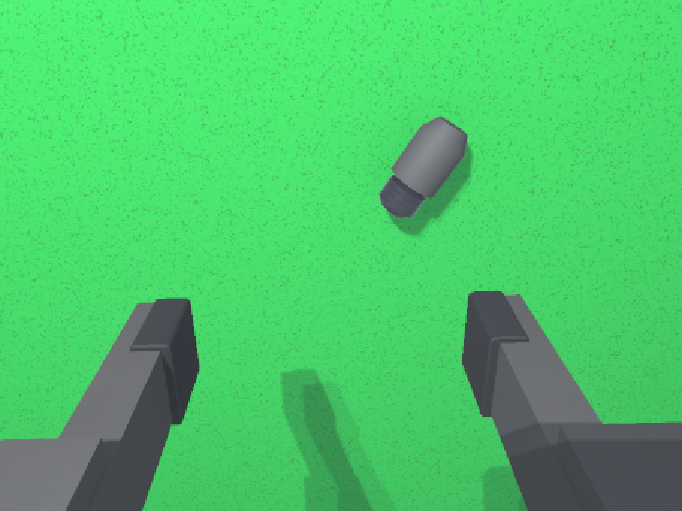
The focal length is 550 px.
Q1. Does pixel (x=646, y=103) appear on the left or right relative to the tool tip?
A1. Right.

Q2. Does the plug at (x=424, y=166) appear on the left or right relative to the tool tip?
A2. Right.

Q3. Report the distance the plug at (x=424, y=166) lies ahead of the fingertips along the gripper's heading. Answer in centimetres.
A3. 6.8 centimetres from the fingertips.

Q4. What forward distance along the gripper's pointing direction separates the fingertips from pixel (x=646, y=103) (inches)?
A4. Something like 3.4 inches.

